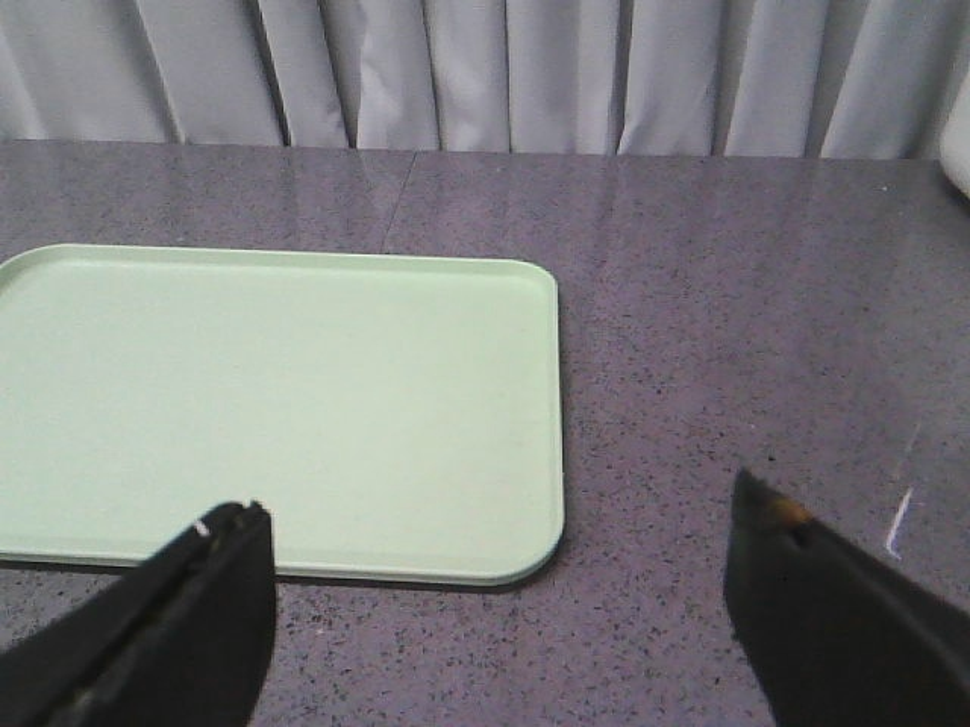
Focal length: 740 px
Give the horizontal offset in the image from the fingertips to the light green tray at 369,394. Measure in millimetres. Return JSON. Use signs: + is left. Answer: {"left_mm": 67}
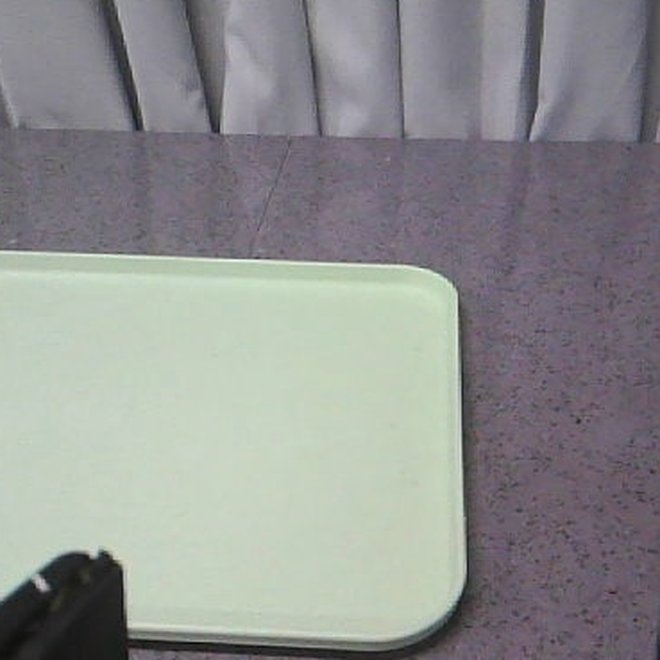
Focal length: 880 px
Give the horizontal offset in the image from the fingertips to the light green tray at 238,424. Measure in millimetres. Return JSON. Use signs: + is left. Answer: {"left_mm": 67}
